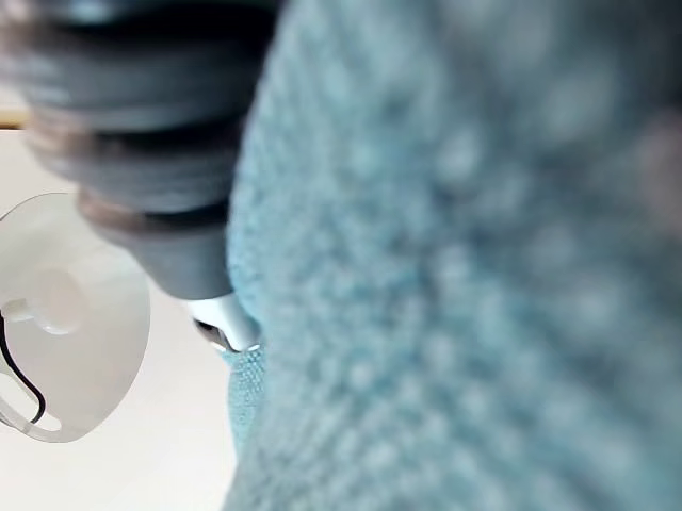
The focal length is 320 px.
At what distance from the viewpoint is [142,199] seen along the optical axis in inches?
2.81

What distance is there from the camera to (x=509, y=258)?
0.217ft

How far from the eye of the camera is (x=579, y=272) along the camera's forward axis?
0.198ft

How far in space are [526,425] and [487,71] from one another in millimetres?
44

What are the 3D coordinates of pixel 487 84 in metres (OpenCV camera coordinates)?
(0.017, -0.020, 0.036)

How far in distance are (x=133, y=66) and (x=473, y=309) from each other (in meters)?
0.075

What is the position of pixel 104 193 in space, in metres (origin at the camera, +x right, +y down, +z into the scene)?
(-0.050, -0.016, 0.071)

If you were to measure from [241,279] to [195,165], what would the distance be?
0.99 inches

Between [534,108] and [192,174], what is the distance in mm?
69

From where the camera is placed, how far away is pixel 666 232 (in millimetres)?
54

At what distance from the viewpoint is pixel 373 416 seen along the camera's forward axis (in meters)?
0.041

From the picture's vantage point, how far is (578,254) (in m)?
0.061

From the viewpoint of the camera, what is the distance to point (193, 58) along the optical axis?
0.168 ft

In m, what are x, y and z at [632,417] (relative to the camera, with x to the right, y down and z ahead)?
(0.027, 0.014, 0.029)

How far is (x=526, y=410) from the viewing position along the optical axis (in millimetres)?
39

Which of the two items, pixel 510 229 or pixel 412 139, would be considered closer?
pixel 412 139

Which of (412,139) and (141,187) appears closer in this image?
(412,139)

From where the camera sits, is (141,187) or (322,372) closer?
(322,372)

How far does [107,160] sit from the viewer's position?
6.4 cm

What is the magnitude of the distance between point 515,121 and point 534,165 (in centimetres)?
3.4

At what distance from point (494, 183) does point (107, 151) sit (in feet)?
0.258
